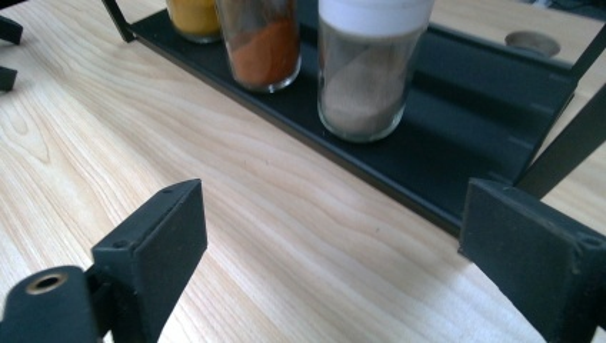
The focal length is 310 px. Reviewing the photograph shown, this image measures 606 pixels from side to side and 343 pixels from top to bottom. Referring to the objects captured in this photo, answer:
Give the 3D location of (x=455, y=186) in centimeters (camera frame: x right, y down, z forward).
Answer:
(9.5, 0.9, 19.4)

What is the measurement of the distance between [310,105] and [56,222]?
0.642 ft

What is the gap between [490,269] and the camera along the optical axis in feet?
0.27

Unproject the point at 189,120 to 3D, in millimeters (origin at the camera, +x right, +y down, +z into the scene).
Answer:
(-95, -43, 261)

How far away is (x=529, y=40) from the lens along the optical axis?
317 mm

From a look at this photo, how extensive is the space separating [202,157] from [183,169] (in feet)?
0.05

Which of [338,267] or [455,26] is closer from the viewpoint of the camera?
[338,267]

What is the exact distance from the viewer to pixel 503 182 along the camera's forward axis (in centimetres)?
19.3

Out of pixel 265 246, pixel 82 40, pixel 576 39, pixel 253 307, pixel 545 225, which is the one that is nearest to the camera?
pixel 545 225

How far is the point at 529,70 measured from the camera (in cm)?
26.3

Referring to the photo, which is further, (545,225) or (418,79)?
(418,79)

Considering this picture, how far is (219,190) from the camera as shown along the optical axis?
0.22m

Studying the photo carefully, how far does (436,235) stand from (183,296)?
15.3cm

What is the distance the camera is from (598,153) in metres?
0.22

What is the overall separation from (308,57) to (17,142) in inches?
10.02

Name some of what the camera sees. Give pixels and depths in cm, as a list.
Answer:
- reddish jar (260, 43): 21.6 cm
- beige jar (368, 70): 16.8 cm

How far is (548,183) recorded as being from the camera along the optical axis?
4.59 inches

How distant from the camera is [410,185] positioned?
0.640 feet
